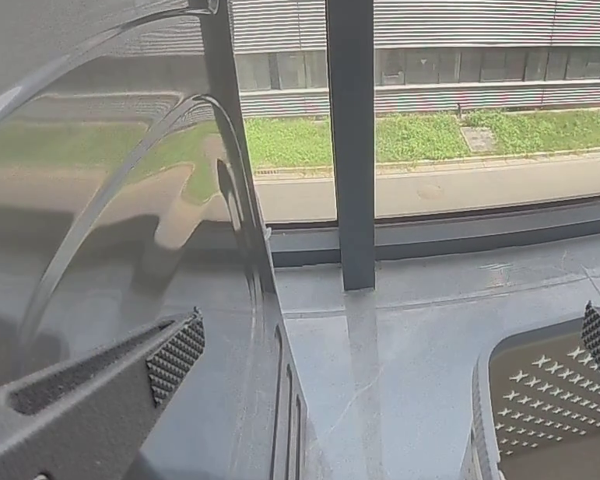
Guess how far the surface at (318, 196) is from the lens. Use mm. Reply in plain English.
Answer:
Roughly 894 mm from the viewpoint.
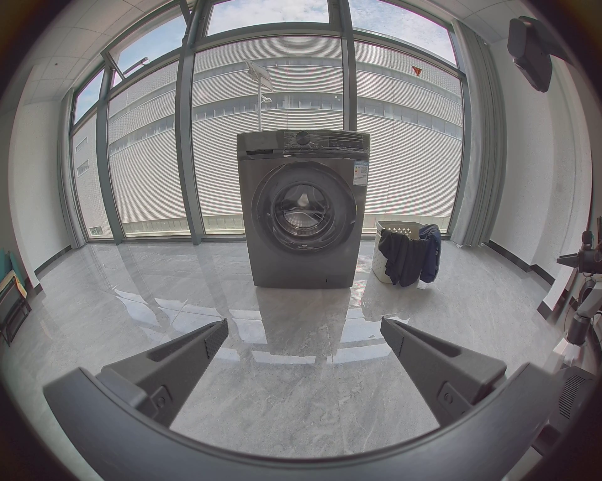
Guess how far the surface at (415, 200) is from the lens. Use mm. Reply in plain English.
Answer:
Roughly 1519 mm from the viewpoint.
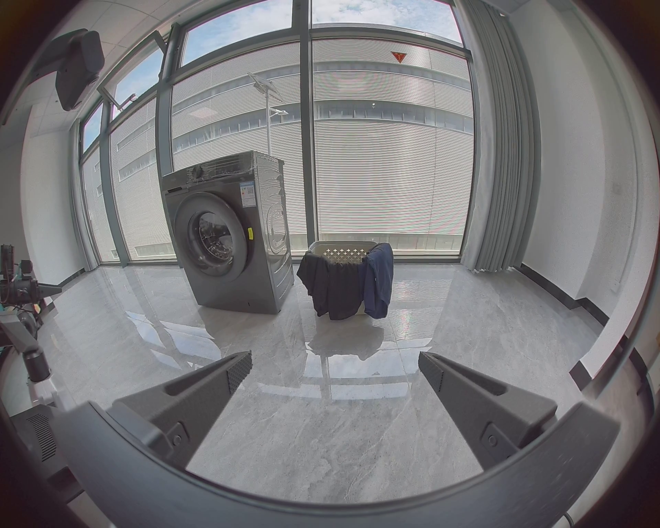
Guess how far the surface at (209, 248) is from the lens. Use mm. Reply in plain English.
Answer:
Roughly 911 mm from the viewpoint.
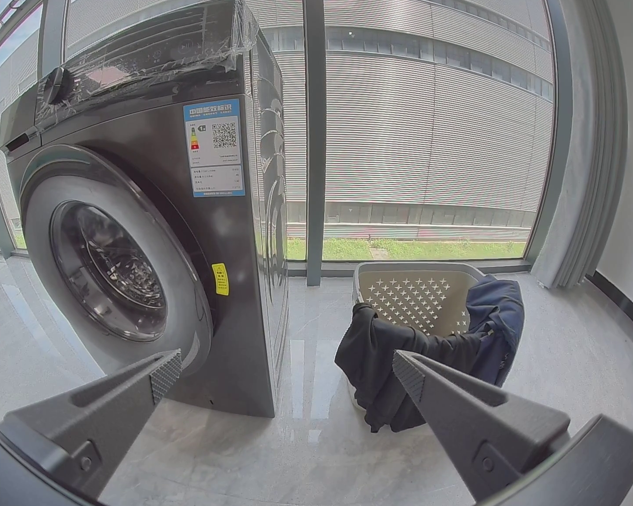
Guess how far the surface at (347, 151) is from the lens. Use mm. Reply in plain English.
Answer:
Roughly 978 mm from the viewpoint.
